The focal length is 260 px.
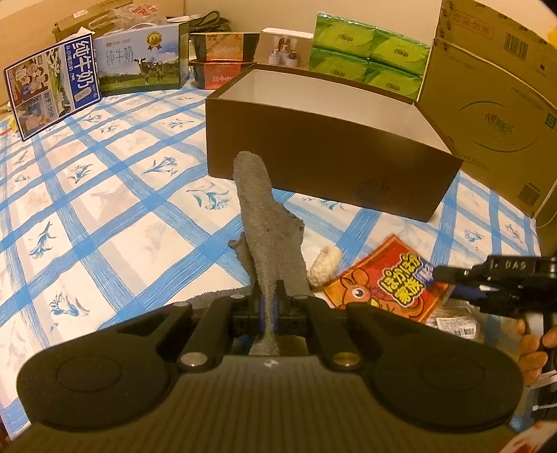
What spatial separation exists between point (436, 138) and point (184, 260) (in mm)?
403

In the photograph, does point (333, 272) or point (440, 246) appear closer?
point (333, 272)

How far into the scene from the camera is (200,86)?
663 mm

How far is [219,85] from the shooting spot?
25.90 inches

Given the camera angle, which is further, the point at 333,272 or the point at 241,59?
the point at 241,59

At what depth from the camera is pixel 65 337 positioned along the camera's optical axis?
17.6 cm

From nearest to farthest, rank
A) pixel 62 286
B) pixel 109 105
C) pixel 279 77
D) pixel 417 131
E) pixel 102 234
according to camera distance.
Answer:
1. pixel 62 286
2. pixel 102 234
3. pixel 417 131
4. pixel 279 77
5. pixel 109 105

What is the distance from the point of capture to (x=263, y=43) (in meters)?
0.530

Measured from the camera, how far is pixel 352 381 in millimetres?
50

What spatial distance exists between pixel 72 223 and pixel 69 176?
5.08 inches

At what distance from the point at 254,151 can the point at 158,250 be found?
169 millimetres

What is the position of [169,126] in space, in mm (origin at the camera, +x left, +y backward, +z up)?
(206, -474, 190)

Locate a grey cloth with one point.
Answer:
[266,223]

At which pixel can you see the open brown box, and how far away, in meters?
[324, 146], 0.301 meters

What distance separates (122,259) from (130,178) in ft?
0.505

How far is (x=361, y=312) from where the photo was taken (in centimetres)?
8.8

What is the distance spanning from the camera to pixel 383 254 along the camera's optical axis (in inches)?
11.44

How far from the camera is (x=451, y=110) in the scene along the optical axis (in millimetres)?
433

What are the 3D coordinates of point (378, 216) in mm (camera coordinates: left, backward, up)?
(-151, -342, 6)

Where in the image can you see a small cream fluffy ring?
(327, 267)

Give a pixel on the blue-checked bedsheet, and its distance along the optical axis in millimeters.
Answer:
(104, 216), 291 millimeters
